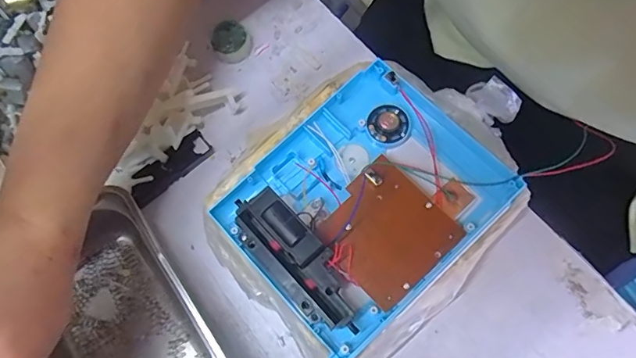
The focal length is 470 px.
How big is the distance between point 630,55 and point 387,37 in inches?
9.63

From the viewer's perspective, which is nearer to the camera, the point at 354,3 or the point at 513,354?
the point at 513,354

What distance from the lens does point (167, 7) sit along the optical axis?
0.29 m

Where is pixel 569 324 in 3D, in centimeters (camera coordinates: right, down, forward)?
(16.6, 9.6, 31.9)

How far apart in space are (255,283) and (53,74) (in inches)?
6.77

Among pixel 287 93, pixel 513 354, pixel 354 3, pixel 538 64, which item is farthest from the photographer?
pixel 354 3

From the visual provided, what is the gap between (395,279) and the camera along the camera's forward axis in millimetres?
295

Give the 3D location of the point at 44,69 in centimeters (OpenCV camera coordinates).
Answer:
(-14.9, -5.9, 24.7)

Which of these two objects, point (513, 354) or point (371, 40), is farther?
point (371, 40)

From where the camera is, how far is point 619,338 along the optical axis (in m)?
0.32

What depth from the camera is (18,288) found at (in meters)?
0.20

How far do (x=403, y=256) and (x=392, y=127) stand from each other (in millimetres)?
88

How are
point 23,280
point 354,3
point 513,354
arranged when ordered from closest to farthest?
1. point 23,280
2. point 513,354
3. point 354,3

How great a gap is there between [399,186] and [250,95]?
0.15 m

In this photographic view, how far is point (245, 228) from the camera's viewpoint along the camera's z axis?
11.57 inches

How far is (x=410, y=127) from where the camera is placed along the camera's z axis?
0.33 m

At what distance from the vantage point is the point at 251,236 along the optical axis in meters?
0.29

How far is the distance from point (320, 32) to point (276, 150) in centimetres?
13.3

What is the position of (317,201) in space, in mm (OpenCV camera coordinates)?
(-1, 15, 317)

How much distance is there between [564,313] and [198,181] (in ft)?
0.90

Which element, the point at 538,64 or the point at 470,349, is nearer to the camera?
the point at 538,64

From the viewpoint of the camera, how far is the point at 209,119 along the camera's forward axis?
0.38 meters

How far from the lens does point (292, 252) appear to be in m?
0.27
